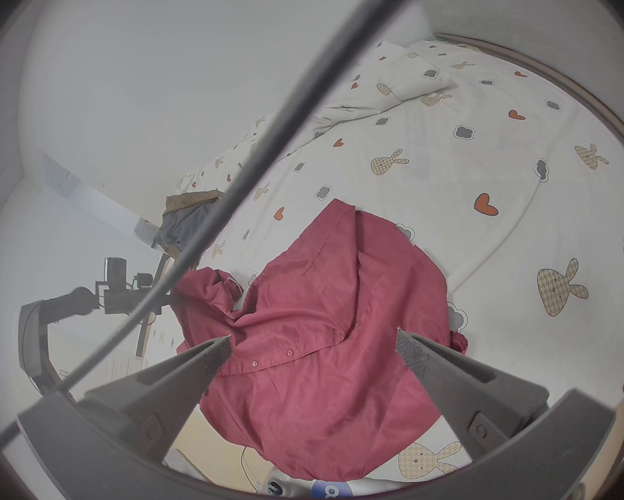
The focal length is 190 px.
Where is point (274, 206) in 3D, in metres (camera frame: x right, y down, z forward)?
(-0.113, -0.128, 0.546)

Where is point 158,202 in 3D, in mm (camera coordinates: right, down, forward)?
(-1559, -478, 1551)

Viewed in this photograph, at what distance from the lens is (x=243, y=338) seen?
0.370m

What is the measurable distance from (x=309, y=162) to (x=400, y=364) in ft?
1.820

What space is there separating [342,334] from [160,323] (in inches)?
39.50

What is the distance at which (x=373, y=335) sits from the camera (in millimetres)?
222

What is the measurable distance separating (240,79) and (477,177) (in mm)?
1189

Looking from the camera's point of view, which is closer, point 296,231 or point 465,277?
point 465,277

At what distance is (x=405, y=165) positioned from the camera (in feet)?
1.093

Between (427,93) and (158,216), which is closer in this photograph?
(427,93)

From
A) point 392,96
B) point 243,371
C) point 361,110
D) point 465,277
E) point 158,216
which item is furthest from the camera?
point 158,216

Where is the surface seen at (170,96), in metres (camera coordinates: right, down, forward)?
(-0.882, -0.936, 0.772)

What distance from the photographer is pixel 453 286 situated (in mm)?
208

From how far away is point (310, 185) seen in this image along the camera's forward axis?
489mm

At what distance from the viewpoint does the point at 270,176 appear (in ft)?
2.185

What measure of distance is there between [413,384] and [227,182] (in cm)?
109.8

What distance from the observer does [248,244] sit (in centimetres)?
53.9

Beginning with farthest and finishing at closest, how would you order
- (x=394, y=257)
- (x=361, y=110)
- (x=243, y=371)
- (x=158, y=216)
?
(x=158, y=216) > (x=361, y=110) > (x=243, y=371) > (x=394, y=257)

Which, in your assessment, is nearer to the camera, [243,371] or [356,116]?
[243,371]

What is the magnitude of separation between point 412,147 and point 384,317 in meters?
0.350

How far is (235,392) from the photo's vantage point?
1.044ft

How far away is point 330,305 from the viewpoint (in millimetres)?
286

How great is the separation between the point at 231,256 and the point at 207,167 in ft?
2.837
